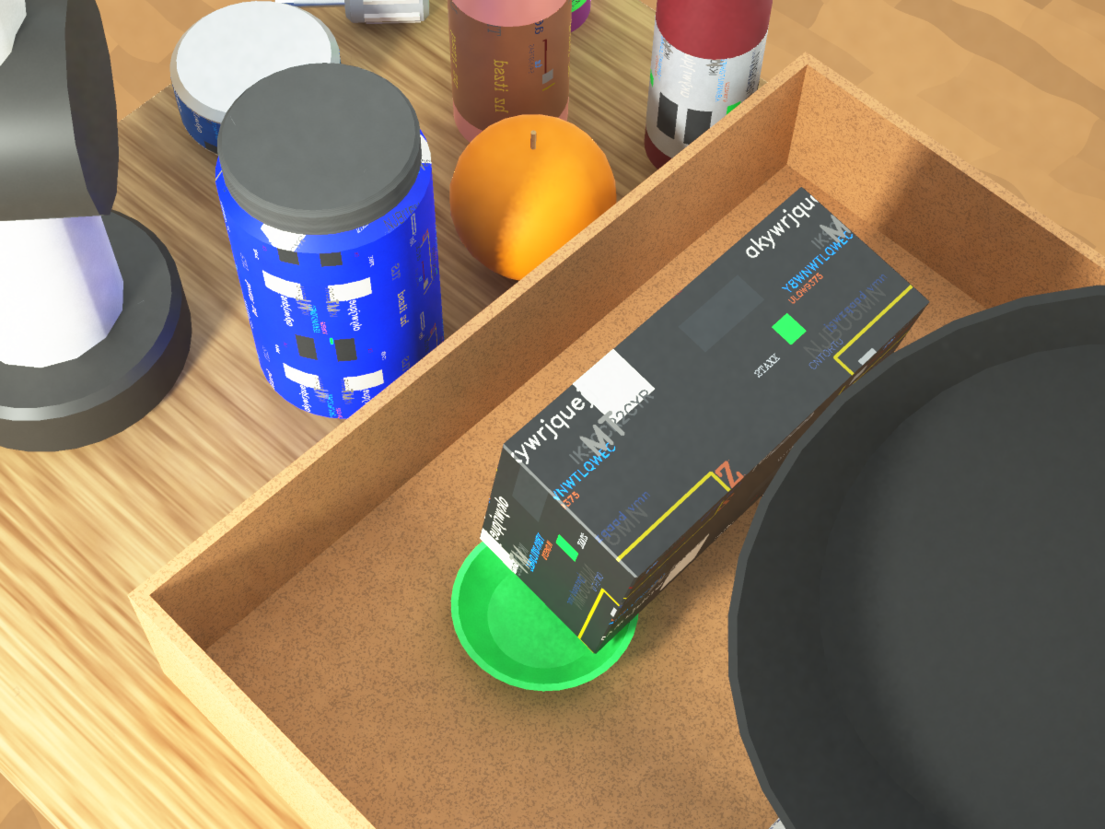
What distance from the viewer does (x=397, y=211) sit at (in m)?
0.662

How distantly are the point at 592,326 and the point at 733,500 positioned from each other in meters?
0.168

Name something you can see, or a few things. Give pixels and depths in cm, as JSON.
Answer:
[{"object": "jar", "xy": [331, 232], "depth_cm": 65.0}]

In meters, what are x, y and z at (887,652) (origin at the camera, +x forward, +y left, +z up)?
(0.576, -0.115, -0.082)

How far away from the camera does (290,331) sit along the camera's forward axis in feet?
2.319

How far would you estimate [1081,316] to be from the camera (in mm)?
508

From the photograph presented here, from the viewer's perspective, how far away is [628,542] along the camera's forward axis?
60.1 cm

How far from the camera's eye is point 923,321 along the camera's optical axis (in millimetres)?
797

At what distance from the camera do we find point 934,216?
0.787m

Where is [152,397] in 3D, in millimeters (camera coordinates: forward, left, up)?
(758, 181, 8)

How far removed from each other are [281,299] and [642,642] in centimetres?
20.8

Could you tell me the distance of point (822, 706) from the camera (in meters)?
0.578

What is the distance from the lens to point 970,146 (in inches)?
79.80

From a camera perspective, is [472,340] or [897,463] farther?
[472,340]

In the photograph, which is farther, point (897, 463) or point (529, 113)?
point (529, 113)

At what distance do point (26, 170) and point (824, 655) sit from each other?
338mm

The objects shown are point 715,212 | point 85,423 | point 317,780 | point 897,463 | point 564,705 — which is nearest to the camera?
point 897,463

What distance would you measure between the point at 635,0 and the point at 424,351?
273 mm
